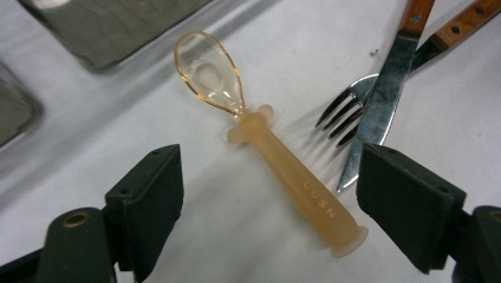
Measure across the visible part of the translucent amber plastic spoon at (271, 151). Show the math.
Actual size: about 14.0 cm
Endpoints: (182, 38), (350, 251)
Size in the image = sqrt((350 - 182)^2 + (251 - 38)^2) = 271 px
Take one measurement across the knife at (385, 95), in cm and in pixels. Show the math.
Actual size: about 1.5 cm
Endpoints: (373, 91), (397, 100)
Size in the image = sqrt((397 - 373)^2 + (100 - 91)^2) = 26 px
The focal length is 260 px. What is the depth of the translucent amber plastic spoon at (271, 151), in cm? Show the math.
Depth = focal length * actual size / size in the image = 260 * 14.0 / 271 = 13.4 cm
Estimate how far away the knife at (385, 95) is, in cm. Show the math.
Depth = focal length * actual size / size in the image = 260 * 1.5 / 26 = 15.0 cm
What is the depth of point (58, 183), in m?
0.121
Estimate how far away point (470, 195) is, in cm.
14.4
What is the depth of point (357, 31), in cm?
16.2
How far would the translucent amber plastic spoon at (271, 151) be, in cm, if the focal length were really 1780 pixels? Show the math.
Depth = focal length * actual size / size in the image = 1780 * 14.0 / 271 = 92.0 cm
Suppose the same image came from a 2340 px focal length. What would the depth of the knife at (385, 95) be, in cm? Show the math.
Depth = focal length * actual size / size in the image = 2340 * 1.5 / 26 = 135.0 cm
